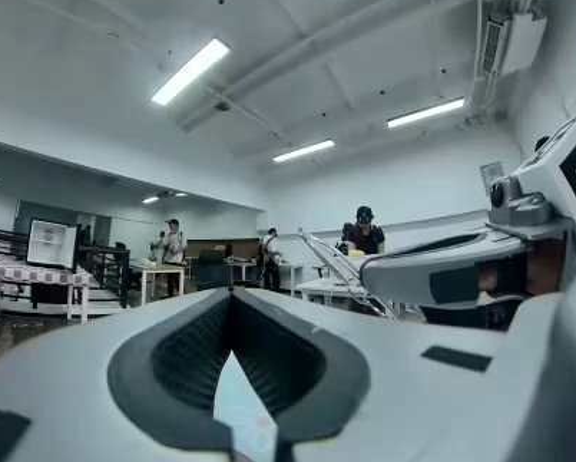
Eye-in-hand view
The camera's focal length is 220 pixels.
what depth is the point at <65, 75> at
1.48 m

How far is the point at <149, 208> from me, looking through this camera?
4.77 m

How far does the point at <219, 257> lie from the point of view of this shot?
2.68 m

Quick one: how much further out is the point at <247, 190> than the point at <367, 25>?
3.25 m

